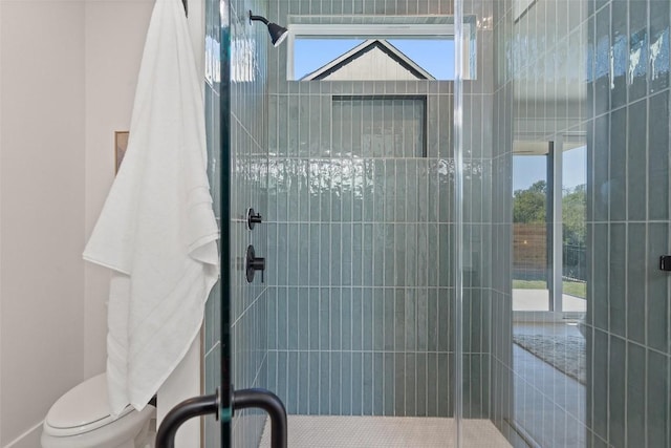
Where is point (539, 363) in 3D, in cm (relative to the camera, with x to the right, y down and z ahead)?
(77, 53, 136)

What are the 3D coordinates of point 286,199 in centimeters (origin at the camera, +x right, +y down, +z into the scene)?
(-26, -13, 193)

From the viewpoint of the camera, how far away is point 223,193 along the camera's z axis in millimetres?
416

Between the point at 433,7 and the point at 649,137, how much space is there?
139cm

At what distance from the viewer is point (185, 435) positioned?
2.90ft

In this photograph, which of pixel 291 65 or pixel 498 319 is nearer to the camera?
pixel 498 319

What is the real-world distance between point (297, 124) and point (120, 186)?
1.24 meters

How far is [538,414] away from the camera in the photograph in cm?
133

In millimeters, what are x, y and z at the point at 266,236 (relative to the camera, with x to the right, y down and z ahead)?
(-360, 66, 1882)

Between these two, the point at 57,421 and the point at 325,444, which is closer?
the point at 57,421

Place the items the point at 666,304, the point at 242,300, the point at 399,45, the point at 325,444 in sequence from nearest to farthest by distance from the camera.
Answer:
the point at 666,304, the point at 242,300, the point at 325,444, the point at 399,45

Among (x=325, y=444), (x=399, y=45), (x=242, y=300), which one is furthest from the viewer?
(x=399, y=45)

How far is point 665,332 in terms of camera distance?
922 millimetres

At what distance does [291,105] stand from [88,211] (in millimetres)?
1234

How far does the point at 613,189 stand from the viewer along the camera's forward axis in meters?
1.07

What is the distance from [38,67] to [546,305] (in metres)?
1.78

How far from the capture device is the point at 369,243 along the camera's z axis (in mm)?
1955

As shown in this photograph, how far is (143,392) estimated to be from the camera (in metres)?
0.80

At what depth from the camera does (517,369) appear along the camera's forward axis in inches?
55.2

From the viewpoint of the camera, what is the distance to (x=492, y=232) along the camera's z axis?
4.67ft

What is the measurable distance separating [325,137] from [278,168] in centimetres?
30

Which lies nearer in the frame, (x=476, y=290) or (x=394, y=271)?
(x=476, y=290)

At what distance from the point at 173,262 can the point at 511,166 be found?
128cm
